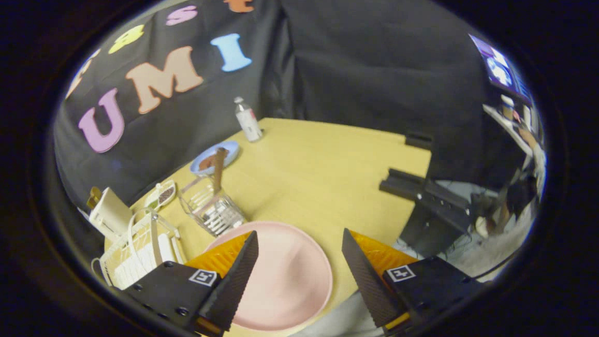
(1) How far does the camera sit from pixel (330,192)?
Solution: 310 mm.
(2) In terms of depth, which comes first from the camera: pixel (310,63) or pixel (199,136)?
Solution: Pixel (199,136).
(3) Quick one: depth of pixel (187,125)?
Solution: 711 mm.
(4) At what distance from the camera does pixel (216,118) appear?
Solution: 809 mm.
